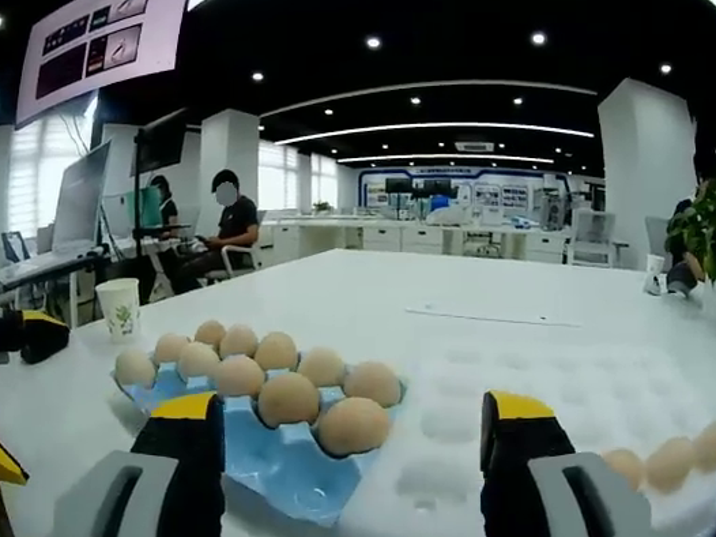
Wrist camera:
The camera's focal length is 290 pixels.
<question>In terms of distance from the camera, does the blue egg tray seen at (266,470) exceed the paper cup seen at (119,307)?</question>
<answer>No</answer>
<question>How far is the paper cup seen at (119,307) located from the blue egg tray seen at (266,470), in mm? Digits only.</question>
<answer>317</answer>
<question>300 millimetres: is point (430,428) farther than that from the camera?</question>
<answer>No</answer>
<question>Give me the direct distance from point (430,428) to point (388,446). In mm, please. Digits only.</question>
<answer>32</answer>
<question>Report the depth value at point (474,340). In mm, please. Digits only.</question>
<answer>354</answer>
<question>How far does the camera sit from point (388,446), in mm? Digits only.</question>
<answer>146</answer>
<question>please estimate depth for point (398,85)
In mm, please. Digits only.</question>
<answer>3501</answer>
